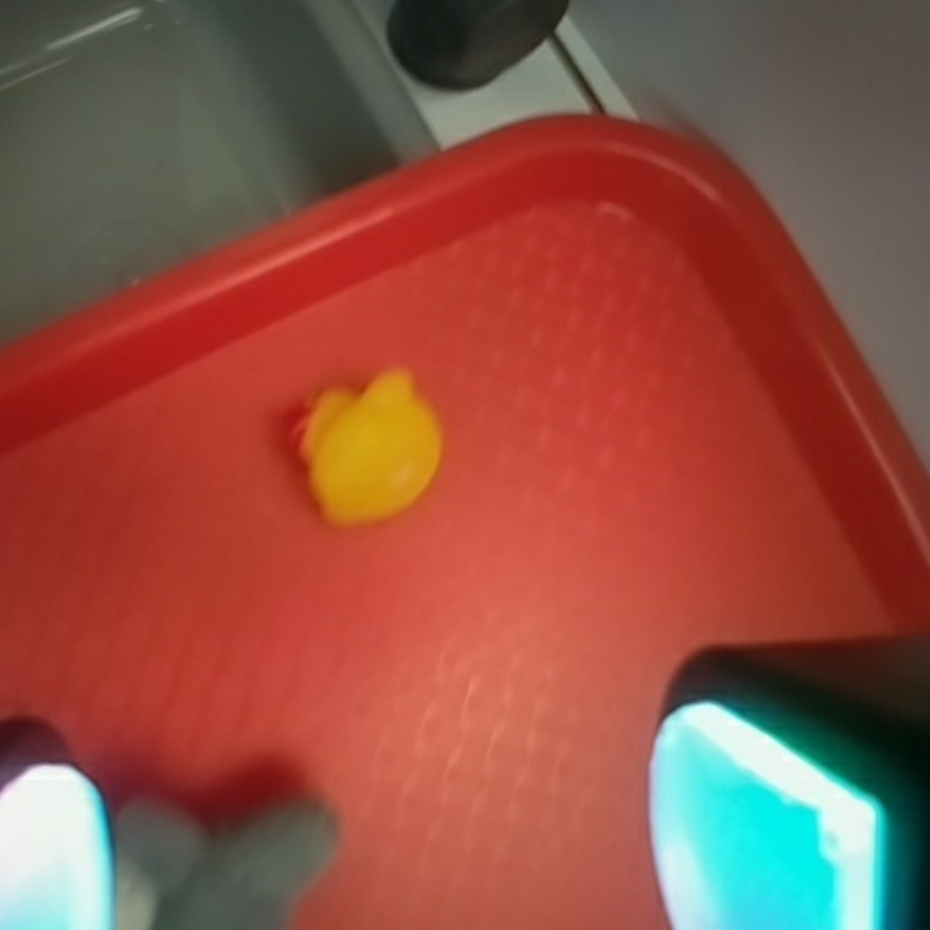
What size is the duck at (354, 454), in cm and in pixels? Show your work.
Physical size ≈ 3.0 cm
Edges: (306, 471), (438, 427)
Size in the image = sqrt((438 - 306)^2 + (471 - 427)^2) = 139 px
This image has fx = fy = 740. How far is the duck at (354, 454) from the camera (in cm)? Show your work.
Distance = focal length * physical size / size in the image = 740 * 3.0 / 139 = 16.0 cm
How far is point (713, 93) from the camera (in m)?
0.182
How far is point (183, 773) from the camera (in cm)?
15.8
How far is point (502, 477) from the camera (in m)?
0.176
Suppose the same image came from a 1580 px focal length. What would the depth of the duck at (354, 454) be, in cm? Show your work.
Distance = focal length * physical size / size in the image = 1580 * 3.0 / 139 = 34.1 cm
